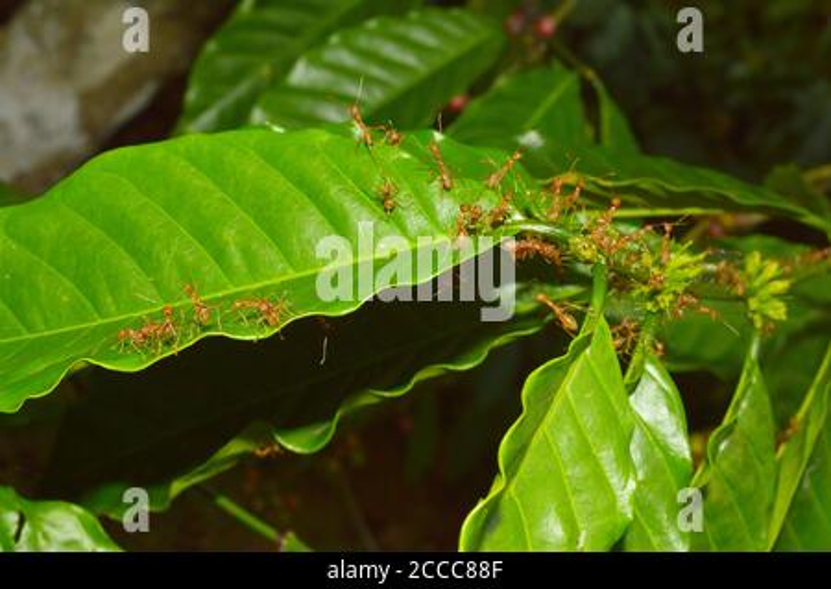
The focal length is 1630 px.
[request] Give the 3D distance separating the weaver ant @ <152, 333> and the young leaf @ <608, 159>. Answer in a sentence.
[reply] distance from the weaver ant @ <152, 333> to the young leaf @ <608, 159> is roughly 0.111m
[request] What's the z-distance of the plant stem @ <242, 514> from the camera? Answer in a sentence.
[reply] The camera is separated from the plant stem @ <242, 514> by 0.386m.
[request] Need depth of the green leaf @ <257, 394> from the camera. Answer in a sentence.
[reply] The camera sees the green leaf @ <257, 394> at a depth of 0.348m.
[request] What is the distance between the camera and the surface at <806, 455>? Answer in a sentence.
[reply] From the lens, the surface at <806, 455> is about 0.344m away.
[request] Which has the larger depth value, the young leaf @ <608, 159> or the surface at <119, 309>? Answer in a sentence.
[reply] Checking the young leaf @ <608, 159> against the surface at <119, 309>, the farther from the camera turns out to be the young leaf @ <608, 159>.
[request] How far does the camera sit from the weaver ant @ <152, 333>? Answer in a sentence.
[reply] In this image, the depth of the weaver ant @ <152, 333> is roughly 0.292m.
